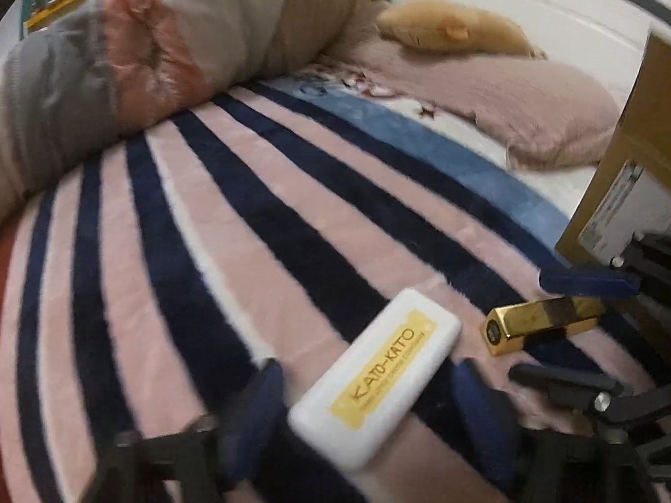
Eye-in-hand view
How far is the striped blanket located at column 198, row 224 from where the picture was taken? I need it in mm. 176 millimeters.
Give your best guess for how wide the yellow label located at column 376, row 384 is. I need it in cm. 1.3 centimeters.
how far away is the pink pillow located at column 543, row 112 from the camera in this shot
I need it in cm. 24.9 centimeters.
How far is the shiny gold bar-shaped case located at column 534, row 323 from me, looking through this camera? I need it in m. 0.134 meters.
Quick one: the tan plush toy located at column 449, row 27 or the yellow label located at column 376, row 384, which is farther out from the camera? The tan plush toy.
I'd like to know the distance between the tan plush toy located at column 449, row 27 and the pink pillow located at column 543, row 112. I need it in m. 0.177 meters.
